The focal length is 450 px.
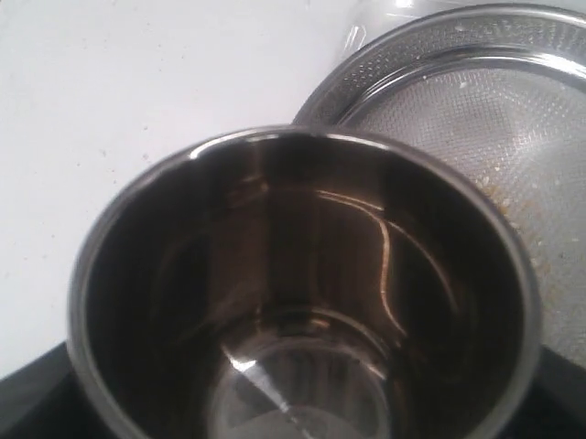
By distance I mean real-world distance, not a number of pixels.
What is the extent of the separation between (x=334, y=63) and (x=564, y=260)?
0.183 meters

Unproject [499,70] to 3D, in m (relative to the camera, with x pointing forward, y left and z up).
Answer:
(0.260, -0.119, 0.074)

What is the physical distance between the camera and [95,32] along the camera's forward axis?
386mm

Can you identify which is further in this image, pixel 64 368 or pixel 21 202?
pixel 21 202

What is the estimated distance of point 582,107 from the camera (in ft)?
0.793

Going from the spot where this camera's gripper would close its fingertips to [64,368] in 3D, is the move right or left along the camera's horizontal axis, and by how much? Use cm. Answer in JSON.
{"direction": "left", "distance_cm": 3.6}

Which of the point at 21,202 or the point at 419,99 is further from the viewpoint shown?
the point at 21,202

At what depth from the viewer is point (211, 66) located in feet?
1.125

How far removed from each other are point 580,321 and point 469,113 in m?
0.125

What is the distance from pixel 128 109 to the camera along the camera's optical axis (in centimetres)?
35.8

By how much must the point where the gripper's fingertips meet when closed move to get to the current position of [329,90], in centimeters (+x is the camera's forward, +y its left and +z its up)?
(13.2, -1.9, 9.3)

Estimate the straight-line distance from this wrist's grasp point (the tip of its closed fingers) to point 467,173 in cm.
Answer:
17.9

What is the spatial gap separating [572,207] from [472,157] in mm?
56

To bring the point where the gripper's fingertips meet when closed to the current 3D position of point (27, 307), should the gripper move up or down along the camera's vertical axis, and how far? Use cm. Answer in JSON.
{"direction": "down", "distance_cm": 5.0}

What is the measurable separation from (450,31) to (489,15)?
0.067ft

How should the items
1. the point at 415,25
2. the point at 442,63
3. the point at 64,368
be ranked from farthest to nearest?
the point at 442,63 → the point at 415,25 → the point at 64,368

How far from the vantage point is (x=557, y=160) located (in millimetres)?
245

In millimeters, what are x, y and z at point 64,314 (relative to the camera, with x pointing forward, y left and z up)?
(333, 166, -84)

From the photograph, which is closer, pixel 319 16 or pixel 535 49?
pixel 535 49

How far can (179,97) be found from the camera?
34.5 centimetres

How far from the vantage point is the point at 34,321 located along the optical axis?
0.340m

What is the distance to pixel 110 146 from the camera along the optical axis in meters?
0.356

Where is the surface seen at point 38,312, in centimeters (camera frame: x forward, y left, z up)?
(34.1, 18.9, -8.5)

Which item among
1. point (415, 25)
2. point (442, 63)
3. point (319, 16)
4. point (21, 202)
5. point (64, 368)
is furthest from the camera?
point (21, 202)

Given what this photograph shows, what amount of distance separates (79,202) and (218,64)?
152mm

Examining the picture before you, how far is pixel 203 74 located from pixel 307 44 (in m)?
0.083

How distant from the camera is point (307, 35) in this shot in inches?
12.68
